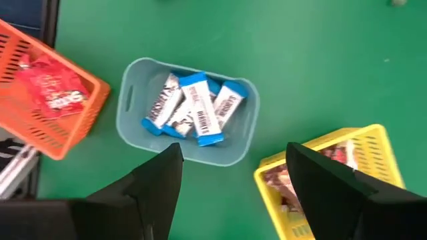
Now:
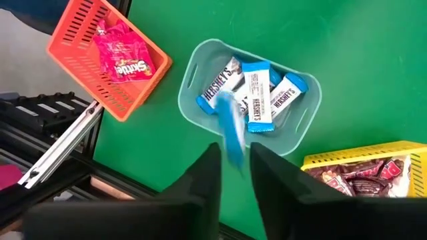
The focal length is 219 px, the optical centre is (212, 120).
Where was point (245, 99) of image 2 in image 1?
[190, 113]
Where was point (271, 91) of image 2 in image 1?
[213, 101]
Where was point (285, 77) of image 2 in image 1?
[224, 85]
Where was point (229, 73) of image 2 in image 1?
[170, 90]
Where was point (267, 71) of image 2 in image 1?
[204, 81]
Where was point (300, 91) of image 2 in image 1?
[242, 97]
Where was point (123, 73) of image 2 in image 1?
[56, 107]
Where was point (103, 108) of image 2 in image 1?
[38, 149]
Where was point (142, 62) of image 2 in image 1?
[76, 92]
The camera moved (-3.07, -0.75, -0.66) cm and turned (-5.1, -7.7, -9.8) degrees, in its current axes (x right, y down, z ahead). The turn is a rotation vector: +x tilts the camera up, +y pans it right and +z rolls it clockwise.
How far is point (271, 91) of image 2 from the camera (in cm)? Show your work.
Same point in image 1: (213, 101)
Lens distortion: small
Without the rotation = (213, 101) rotated by (5.1, 7.7, 9.8) degrees = (248, 84)
Disparity in x = 248 - 271 = -23 px
Pixels from centre = 248 - 212 = 36 px
Depth = (focal length · move right - pixels from centre · move ahead) / disparity = (219 · (-3.07) - 36 · (-0.66)) / (-23) = (-672.33 - (-23.76)) / (-23) = -648.57 / (-23) = 28.2 cm
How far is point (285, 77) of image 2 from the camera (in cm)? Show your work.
Same point in image 1: (224, 85)
Lens distortion: small
Without the rotation = (224, 85) rotated by (5.1, 7.7, 9.8) degrees = (262, 69)
Disparity in x = 262 - 285 = -23 px
Pixels from centre = 262 - 212 = 50 px
Depth = (focal length · move right - pixels from centre · move ahead) / disparity = (219 · (-3.07) - 50 · (-0.66)) / (-23) = (-672.33 - (-33)) / (-23) = -639.33 / (-23) = 27.8 cm
